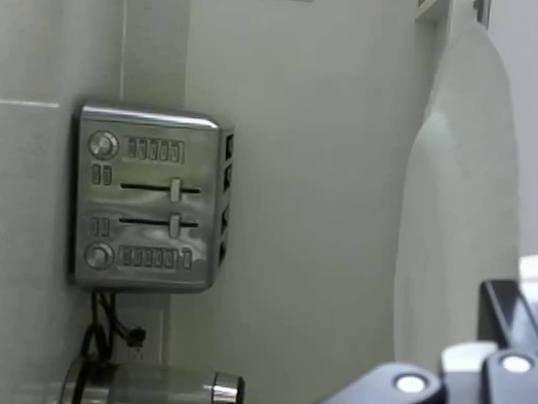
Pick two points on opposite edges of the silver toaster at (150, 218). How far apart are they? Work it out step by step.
Actual size ~ 24.0 cm
Opposite edges: (147, 289), (156, 111)
Size in the image = sqrt((156 - 147)**2 + (289 - 111)**2) = 178 px
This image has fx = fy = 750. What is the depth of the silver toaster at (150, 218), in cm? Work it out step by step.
Distance from the camera = focal length * actual size / size in the image = 750 * 24.0 / 178 = 101.1 cm
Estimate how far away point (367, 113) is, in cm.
131.6
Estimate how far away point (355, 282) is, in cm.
135.1
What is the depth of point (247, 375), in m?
1.352
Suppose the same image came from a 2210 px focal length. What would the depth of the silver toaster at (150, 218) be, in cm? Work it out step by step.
Distance from the camera = focal length * actual size / size in the image = 2210 * 24.0 / 178 = 298.0 cm
